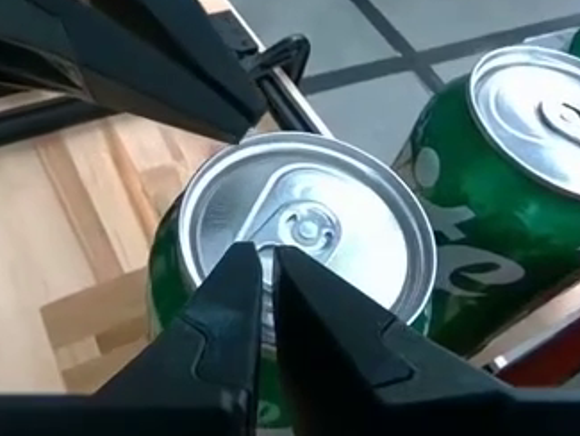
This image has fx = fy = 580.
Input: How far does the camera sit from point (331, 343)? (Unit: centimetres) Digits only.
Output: 7.2
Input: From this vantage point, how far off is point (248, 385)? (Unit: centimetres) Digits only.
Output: 6.2
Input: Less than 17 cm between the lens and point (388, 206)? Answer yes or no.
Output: Yes.
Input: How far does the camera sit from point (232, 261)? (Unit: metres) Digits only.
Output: 0.096
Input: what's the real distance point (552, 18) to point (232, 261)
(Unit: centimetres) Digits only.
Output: 246.8
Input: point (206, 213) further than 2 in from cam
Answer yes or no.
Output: Yes.
